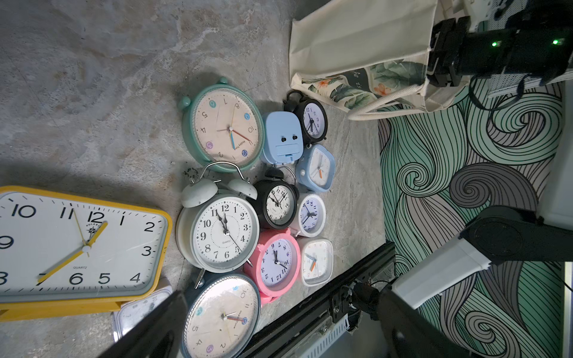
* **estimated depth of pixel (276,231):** 0.367 meters
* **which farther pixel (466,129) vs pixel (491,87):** pixel (466,129)
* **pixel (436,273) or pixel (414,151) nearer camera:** pixel (436,273)
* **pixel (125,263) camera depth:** 0.229 meters
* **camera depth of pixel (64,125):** 0.221 meters
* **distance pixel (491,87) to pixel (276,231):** 0.648 meters
